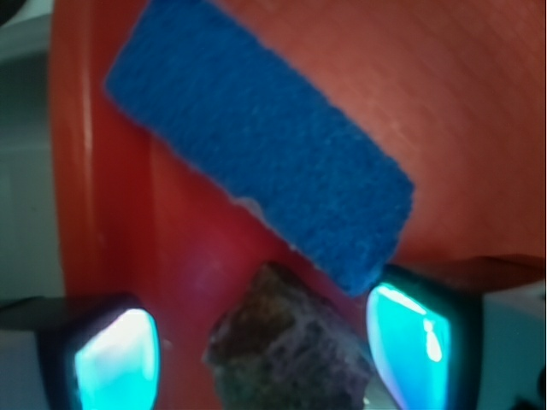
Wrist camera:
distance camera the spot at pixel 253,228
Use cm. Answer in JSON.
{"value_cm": 7.2}
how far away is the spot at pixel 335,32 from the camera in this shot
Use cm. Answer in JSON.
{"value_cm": 6.7}
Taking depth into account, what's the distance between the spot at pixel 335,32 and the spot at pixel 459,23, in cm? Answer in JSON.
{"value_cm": 3.4}
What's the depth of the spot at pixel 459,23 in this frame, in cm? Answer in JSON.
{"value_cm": 6.7}
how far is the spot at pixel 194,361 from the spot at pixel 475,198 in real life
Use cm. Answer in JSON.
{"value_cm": 8.7}
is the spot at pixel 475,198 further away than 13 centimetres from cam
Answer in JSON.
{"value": false}
